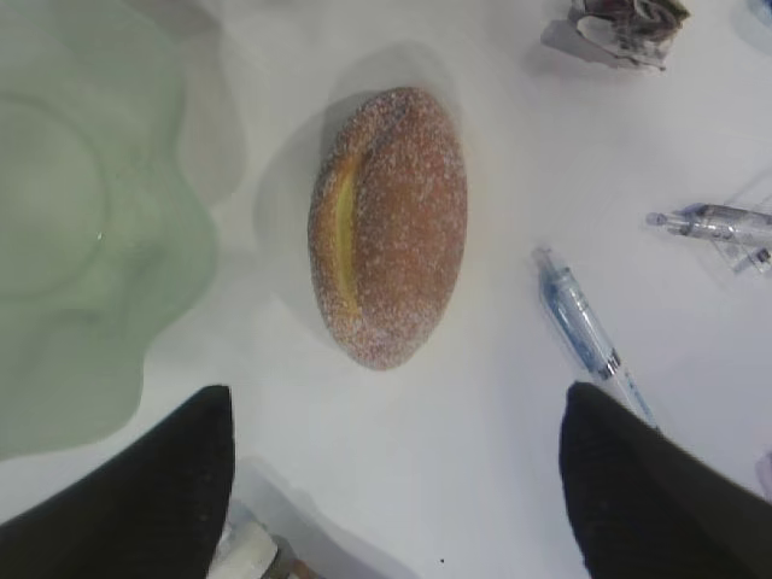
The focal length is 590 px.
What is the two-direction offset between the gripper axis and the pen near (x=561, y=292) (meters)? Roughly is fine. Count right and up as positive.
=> [0.08, -0.03]
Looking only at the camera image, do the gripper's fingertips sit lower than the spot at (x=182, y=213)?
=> yes
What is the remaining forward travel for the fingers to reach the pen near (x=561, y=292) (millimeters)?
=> 146
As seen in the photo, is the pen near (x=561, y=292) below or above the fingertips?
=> above
